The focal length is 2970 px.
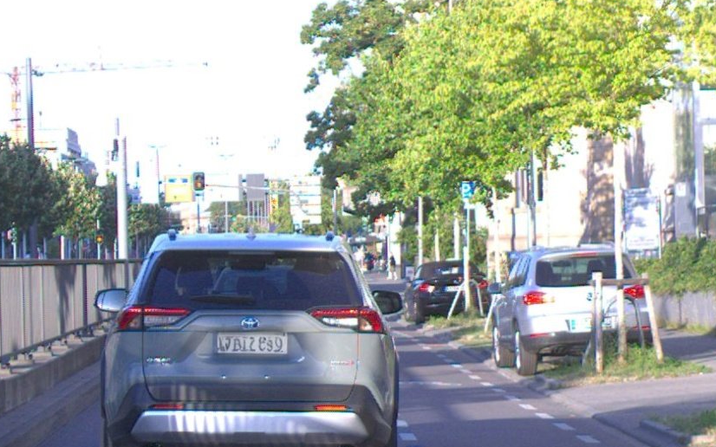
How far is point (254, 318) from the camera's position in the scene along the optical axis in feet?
56.9

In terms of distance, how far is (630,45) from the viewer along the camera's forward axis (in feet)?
115

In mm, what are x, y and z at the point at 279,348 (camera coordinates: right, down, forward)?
(-461, 730, 17418)

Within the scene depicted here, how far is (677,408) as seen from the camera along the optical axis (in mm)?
28479

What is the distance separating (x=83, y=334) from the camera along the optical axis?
110 feet

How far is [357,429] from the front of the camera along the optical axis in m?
17.3

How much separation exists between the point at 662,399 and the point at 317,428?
13.5 meters

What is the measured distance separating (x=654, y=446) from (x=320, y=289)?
646 centimetres

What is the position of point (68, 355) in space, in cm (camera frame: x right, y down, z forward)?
(-300, 136, 3069)

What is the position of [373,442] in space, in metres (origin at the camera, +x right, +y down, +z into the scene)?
(0.09, 1.27, 17.31)

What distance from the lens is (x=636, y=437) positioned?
25308 millimetres

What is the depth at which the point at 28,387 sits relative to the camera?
24646 mm

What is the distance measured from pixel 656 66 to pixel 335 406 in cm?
1845

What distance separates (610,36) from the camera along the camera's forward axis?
115 feet

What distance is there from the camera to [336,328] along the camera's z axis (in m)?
17.4
